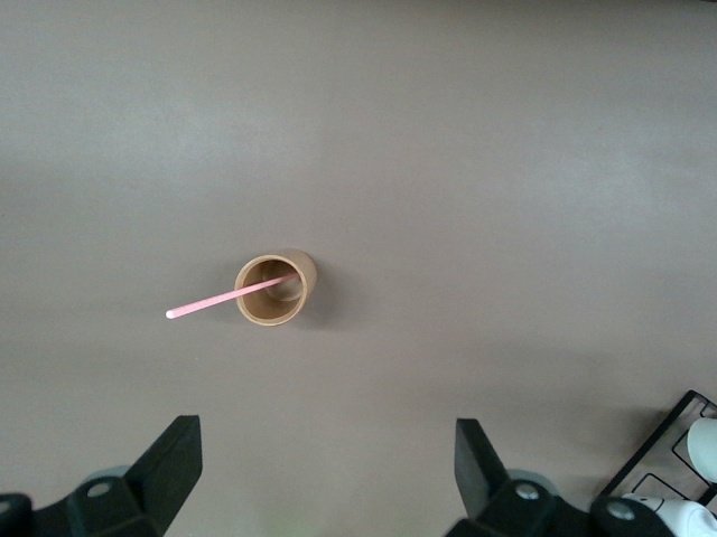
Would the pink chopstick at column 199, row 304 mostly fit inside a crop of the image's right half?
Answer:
no
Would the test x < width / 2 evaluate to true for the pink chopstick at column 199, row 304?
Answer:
yes
